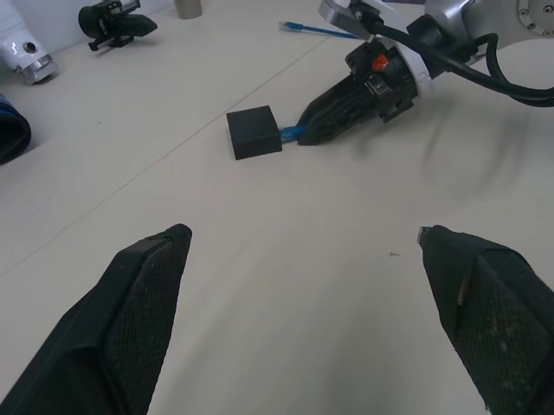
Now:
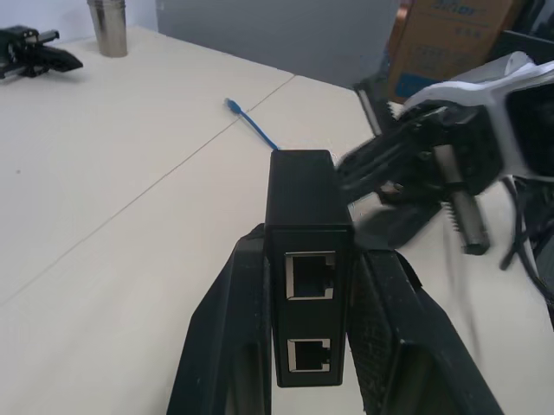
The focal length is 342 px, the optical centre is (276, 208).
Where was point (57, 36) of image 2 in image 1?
[138, 5]
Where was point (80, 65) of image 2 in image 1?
[156, 26]
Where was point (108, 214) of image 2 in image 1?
[165, 150]
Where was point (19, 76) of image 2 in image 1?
[110, 47]
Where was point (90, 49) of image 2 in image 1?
[169, 15]
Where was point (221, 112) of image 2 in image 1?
[285, 50]
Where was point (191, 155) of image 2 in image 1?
[250, 92]
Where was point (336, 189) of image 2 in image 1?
on the gripper
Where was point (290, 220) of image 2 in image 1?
on the gripper
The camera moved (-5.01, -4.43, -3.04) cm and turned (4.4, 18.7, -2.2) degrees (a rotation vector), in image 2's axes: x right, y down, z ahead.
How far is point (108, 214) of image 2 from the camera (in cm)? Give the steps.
Same point in image 1: (165, 150)
Lens distortion: small
Without the rotation = (165, 150) rotated by (-4.4, -18.7, 2.2) degrees = (26, 162)
Shift in x = 26 - 108 = -82 px
Pixels from centre = 26 - 276 = -250 px
Depth = (focal length * move right - pixels from centre * move ahead) / shift = (342 * (-5.01) - (-250) * (-3.04)) / (-82) = (-1713.42 - 760) / (-82) = -2473.42 / (-82) = 30.2 cm
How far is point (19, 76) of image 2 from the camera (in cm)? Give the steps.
Same point in image 1: (110, 47)
Lens distortion: too large to triangulate
Depth by eye: about 46.9 cm
